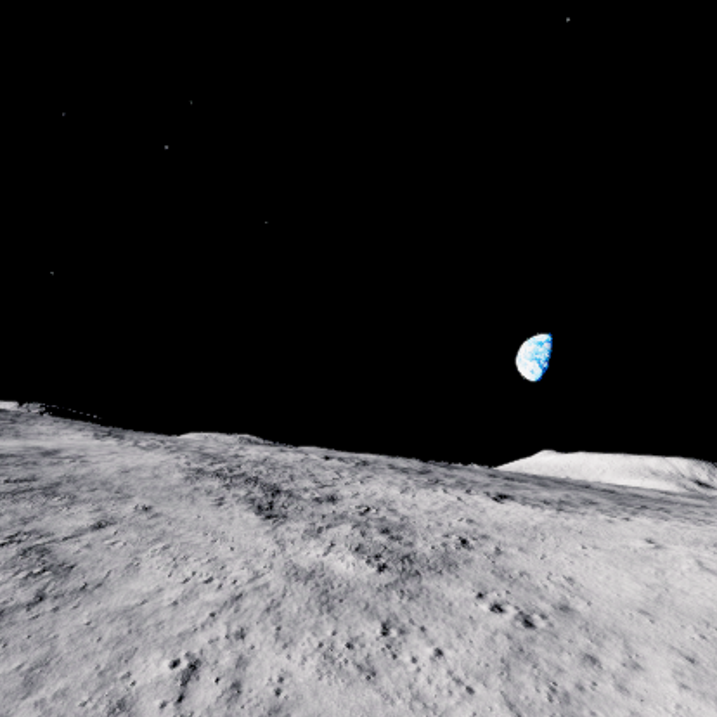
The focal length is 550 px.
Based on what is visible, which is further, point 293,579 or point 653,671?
point 293,579

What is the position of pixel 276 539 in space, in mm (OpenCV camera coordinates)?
(-3511, 7668, 22834)

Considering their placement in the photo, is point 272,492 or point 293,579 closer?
point 293,579

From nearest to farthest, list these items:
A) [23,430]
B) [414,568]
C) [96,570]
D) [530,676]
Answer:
[530,676], [96,570], [414,568], [23,430]

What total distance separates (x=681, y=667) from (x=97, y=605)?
14.6 meters

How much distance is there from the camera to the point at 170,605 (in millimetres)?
15260

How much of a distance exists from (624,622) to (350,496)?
22.0 m

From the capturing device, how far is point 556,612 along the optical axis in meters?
16.2

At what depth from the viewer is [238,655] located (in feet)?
41.7

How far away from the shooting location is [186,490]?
32.3 meters

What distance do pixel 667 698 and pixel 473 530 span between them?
1516 centimetres

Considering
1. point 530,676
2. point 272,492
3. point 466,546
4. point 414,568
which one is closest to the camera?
point 530,676

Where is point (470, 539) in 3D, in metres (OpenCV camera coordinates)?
(4.80, 8.12, 24.78)

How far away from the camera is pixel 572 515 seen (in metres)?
33.6

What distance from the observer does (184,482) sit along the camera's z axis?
35.5m

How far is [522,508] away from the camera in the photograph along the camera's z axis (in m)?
36.0

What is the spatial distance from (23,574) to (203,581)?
5558mm

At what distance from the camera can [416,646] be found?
13661 millimetres

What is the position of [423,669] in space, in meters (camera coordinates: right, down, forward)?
(1.41, 7.08, 12.59)

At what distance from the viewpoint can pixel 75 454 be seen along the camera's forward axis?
46.2 meters

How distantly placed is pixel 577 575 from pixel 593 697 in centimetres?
849

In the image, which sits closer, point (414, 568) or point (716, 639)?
point (716, 639)

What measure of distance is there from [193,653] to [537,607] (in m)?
9.88
